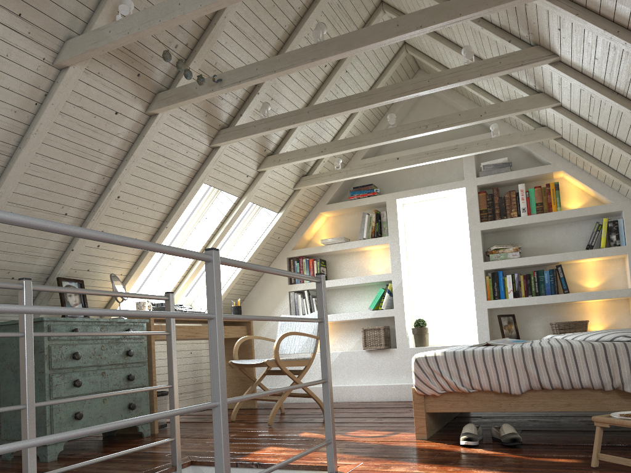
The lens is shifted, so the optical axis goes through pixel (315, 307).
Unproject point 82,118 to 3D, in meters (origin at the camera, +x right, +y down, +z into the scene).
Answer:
(-1.19, -0.97, 2.78)

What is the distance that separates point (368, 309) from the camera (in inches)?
201

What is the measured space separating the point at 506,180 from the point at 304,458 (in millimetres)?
3047

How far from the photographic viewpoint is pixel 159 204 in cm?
361

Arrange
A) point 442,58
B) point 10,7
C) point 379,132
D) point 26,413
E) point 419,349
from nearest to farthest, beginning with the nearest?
1. point 26,413
2. point 10,7
3. point 379,132
4. point 442,58
5. point 419,349

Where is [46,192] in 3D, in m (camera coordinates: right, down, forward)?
(-1.45, -0.62, 2.93)

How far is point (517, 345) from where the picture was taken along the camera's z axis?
2776mm

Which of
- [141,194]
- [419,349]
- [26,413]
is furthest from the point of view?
[419,349]

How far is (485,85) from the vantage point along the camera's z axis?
154 inches

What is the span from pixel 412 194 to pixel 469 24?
187 cm

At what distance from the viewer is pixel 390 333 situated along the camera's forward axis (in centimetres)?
501

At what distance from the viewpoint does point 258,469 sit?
2501 mm

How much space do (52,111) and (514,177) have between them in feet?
11.2

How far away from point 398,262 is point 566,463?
9.35ft

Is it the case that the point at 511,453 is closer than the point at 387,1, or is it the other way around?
the point at 511,453

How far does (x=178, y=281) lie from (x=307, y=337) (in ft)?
3.89

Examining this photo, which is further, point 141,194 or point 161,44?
point 141,194

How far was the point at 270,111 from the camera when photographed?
3.76 m

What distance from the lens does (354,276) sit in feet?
17.0

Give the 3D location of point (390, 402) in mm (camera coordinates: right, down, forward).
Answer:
(638, 815, 4619)

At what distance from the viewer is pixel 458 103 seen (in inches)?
182

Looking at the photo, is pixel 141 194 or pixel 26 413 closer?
pixel 26 413

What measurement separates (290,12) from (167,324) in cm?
206
